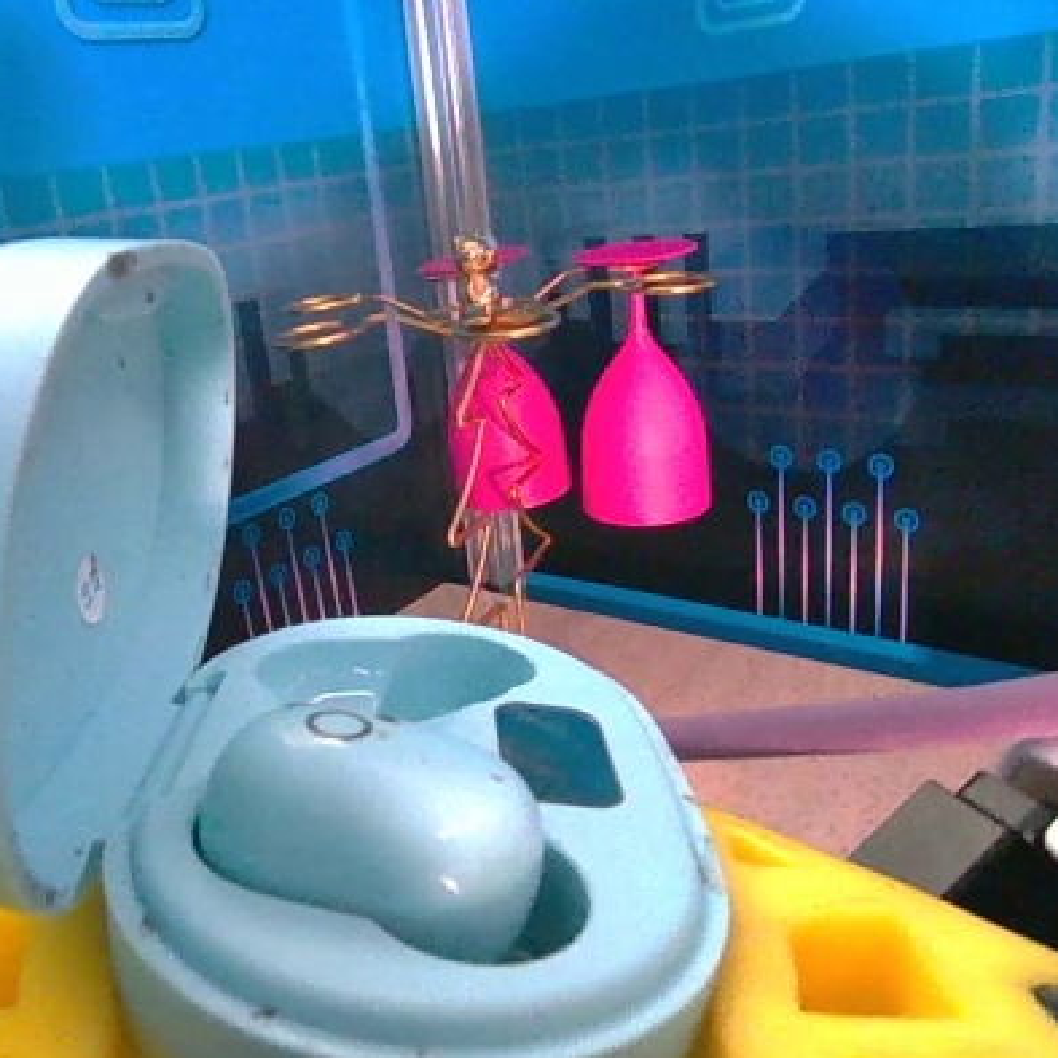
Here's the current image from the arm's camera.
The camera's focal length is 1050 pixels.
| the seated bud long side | 0.020m |
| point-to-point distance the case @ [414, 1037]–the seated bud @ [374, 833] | 0.010m |
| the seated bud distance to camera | 0.055m |
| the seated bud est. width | 0.011m |
